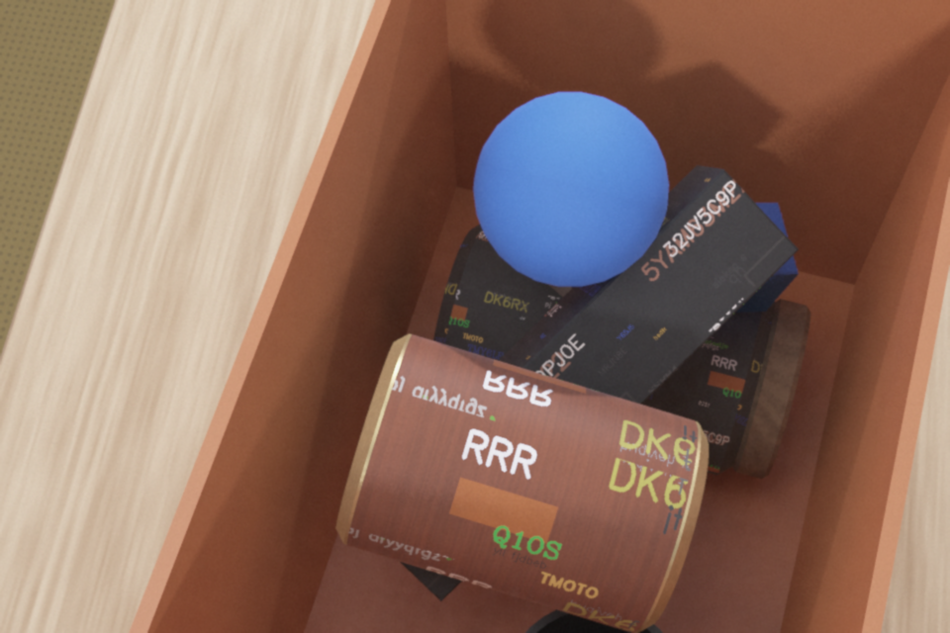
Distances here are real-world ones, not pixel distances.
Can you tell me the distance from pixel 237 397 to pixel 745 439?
241mm

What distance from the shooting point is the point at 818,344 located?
707 millimetres

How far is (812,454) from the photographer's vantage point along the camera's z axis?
685mm

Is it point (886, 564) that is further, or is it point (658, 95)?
point (658, 95)

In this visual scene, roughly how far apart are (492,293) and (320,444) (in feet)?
0.312

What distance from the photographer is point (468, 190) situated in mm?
745

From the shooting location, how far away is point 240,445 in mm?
484

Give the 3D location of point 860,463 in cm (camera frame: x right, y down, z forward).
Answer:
(13.0, 5.0, 53.2)

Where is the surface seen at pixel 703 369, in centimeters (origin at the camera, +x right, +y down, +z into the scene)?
(9.0, 2.1, 61.9)

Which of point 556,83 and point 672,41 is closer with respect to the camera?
point 672,41

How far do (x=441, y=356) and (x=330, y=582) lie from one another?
186 millimetres

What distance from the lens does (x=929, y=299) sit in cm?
47.6

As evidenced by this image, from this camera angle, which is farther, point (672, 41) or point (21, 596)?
point (21, 596)

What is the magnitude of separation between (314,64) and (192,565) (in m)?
0.373

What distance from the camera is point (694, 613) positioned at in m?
0.656

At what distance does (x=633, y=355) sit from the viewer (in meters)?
0.553

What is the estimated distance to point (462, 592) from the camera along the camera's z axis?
662mm

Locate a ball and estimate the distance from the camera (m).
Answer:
[571, 189], 0.508 m
